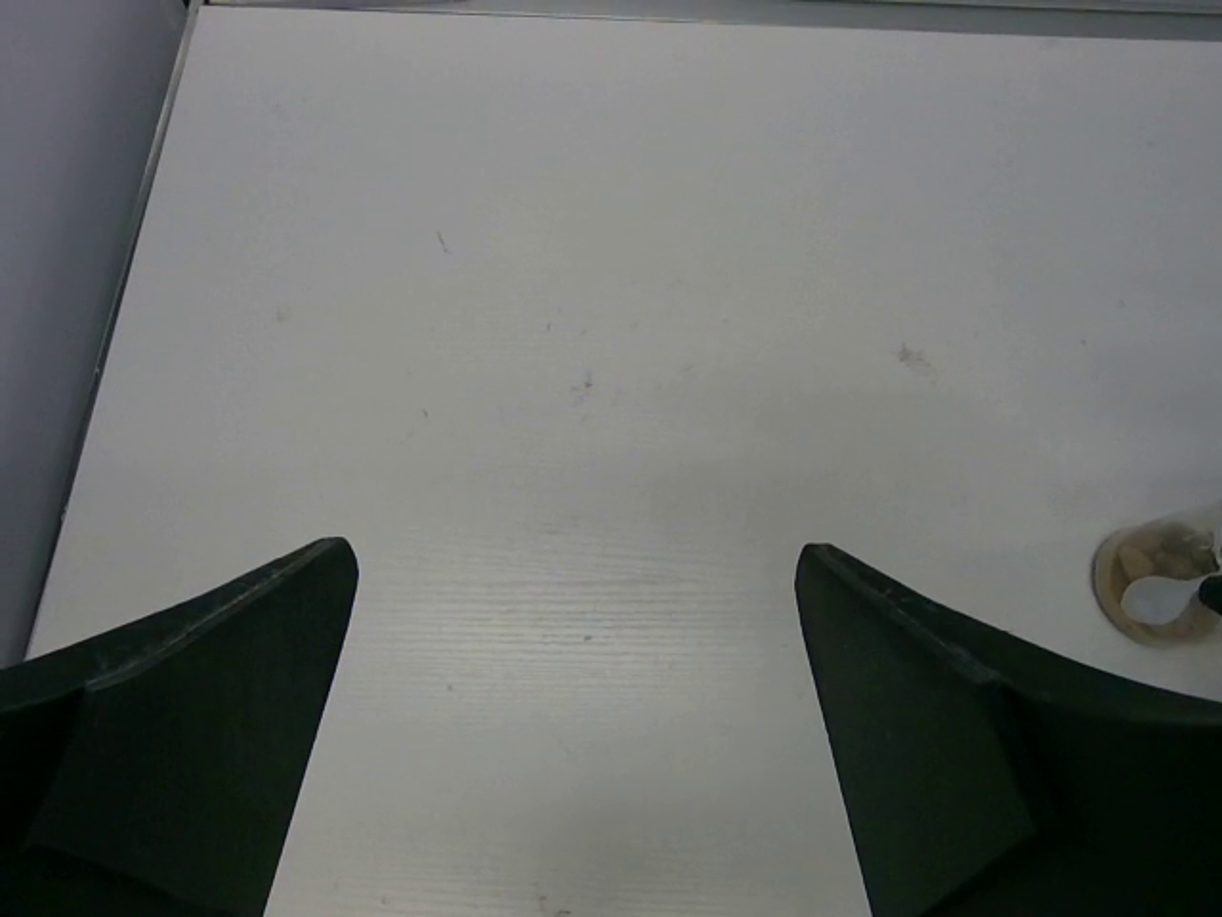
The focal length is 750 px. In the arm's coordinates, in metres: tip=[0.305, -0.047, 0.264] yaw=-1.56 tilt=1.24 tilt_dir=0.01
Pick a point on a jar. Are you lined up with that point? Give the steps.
Jar: pixel (1169, 554)
Spot straight below the gripper: (583, 675)
Error right in the picture ~ 0.318 m
Error up in the picture ~ 0.065 m
Picture right, in the arm's axes = (cos(yaw), sin(yaw)) = (cos(-1.56), sin(-1.56)) = (0.011, -1.000)
Picture up, in the arm's axes = (-sin(yaw), cos(yaw)) = (1.000, 0.011)
Move = error right * picture right + error up * picture up = 0.318 * (0.011, -1.000) + 0.065 * (1.000, 0.011) = (0.068, -0.317) m
New position = tip + move = (0.305, -0.047) + (0.068, -0.317) = (0.373, -0.364) m
Distance to move = sqrt(0.068**2 + (-0.317)**2) = 0.324 m
Lined up (within 0.02 m)? 0.324 >= 0.02, so no
